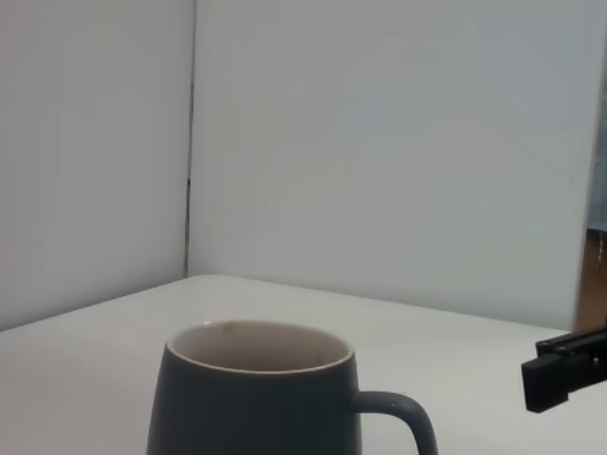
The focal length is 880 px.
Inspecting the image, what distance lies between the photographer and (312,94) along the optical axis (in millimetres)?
838

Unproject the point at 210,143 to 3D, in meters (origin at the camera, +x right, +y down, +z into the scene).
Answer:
(-0.095, -0.085, 0.892)

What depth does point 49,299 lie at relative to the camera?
73.0 cm

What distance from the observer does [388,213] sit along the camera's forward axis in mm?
827

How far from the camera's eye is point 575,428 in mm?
535

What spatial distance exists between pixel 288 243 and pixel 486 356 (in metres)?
0.264

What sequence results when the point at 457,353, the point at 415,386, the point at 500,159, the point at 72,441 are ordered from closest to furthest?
the point at 72,441 < the point at 415,386 < the point at 457,353 < the point at 500,159

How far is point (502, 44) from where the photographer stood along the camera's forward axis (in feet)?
2.497

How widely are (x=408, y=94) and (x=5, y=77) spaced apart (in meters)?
0.349

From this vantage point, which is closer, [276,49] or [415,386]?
[415,386]

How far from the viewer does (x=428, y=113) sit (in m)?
0.797

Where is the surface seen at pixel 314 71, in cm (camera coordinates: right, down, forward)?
(1.0, -14.7, 83.3)

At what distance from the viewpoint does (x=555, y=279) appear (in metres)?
0.776

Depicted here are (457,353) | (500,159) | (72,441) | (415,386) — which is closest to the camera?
(72,441)

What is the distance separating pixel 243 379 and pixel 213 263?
59.1 centimetres

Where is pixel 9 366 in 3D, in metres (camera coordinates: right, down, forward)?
(-0.202, 0.096, 0.602)

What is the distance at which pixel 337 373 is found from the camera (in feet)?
1.136

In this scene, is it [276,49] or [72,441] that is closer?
[72,441]

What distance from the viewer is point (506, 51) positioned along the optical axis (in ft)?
2.497

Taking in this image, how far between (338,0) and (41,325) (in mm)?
391

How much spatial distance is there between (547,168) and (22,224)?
43.8cm

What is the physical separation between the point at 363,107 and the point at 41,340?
0.357 meters
